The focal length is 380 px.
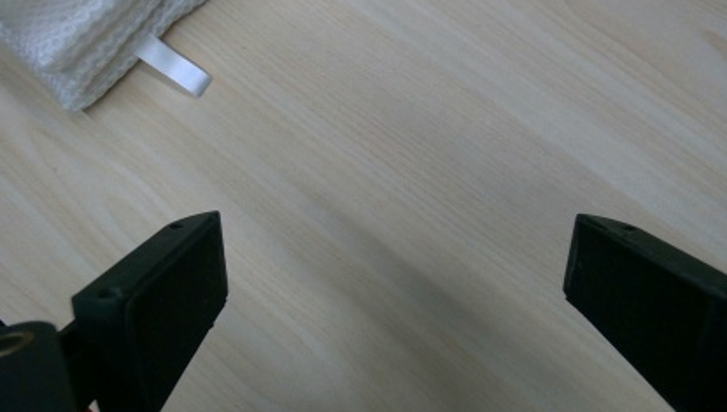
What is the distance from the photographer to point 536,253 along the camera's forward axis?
139 mm

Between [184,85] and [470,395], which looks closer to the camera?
[470,395]

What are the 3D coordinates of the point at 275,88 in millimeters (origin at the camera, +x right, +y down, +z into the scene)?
(-37, -49, 159)

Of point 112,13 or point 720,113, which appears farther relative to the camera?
point 112,13

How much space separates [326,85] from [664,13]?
133 millimetres

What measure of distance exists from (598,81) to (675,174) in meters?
0.044

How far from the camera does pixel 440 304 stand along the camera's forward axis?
14.1 cm

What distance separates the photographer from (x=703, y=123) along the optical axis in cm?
13.9

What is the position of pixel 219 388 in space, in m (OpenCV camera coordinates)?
(-0.055, 0.070, 0.146)

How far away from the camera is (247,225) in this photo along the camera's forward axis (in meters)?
0.153

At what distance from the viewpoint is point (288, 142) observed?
0.510 feet

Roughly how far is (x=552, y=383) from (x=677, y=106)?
0.111m

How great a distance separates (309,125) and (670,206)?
13.8cm

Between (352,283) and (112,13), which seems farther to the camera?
(112,13)

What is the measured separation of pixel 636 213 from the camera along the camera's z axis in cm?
13.7

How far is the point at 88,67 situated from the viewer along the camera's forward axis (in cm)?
17.1

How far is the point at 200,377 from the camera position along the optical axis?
0.482 feet

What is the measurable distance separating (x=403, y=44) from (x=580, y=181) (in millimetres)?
87

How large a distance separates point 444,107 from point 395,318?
0.273 ft

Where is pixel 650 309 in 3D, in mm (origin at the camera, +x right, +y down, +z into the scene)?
(52, 19, 69)

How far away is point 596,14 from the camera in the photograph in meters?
0.148
